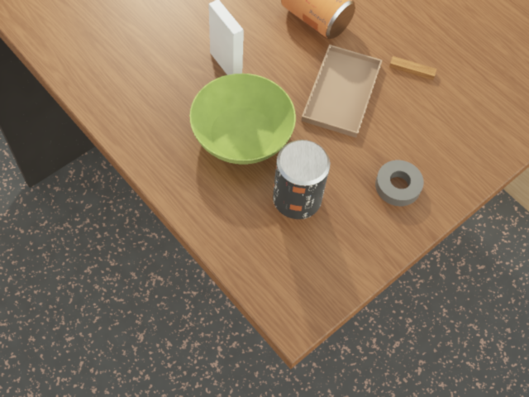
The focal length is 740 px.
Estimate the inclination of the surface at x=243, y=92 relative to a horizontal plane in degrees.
53°.
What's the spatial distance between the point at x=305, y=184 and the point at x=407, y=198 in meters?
0.19 metres.
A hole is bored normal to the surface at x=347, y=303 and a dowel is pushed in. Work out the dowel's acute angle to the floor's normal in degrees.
0°.
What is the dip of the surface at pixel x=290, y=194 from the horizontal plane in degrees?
90°.
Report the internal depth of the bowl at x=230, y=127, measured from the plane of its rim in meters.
0.05 metres.
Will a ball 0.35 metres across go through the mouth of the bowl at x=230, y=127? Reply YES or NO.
NO.
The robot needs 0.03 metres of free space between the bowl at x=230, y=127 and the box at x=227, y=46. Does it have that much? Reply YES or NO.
NO.
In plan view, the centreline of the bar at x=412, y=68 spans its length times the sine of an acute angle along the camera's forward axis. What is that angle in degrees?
19°.
